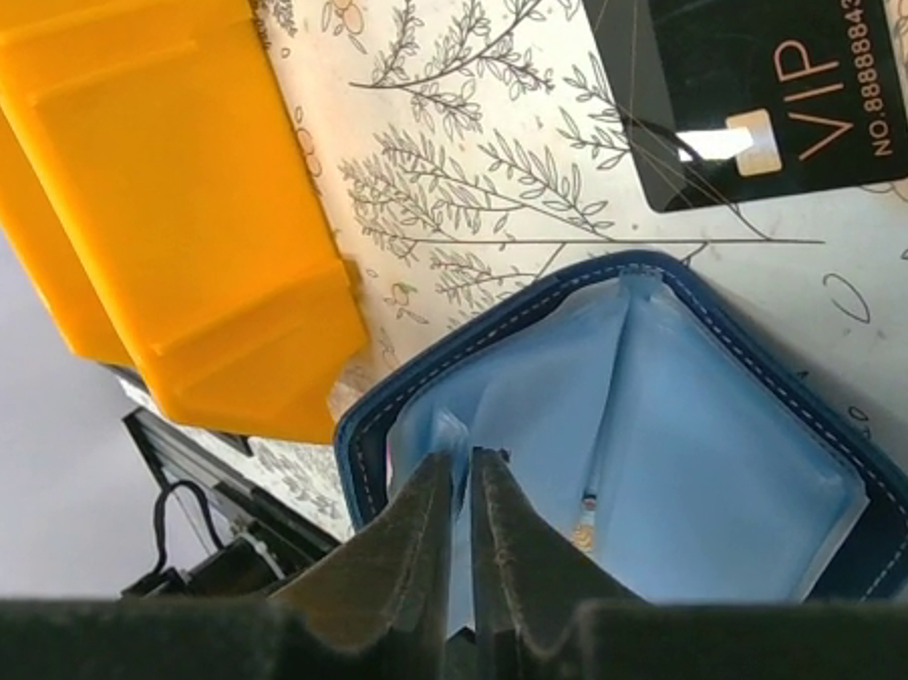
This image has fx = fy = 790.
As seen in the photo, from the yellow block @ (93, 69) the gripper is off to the right.
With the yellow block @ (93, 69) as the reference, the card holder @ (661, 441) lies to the right in the picture.
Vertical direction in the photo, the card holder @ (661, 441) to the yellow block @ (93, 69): up.
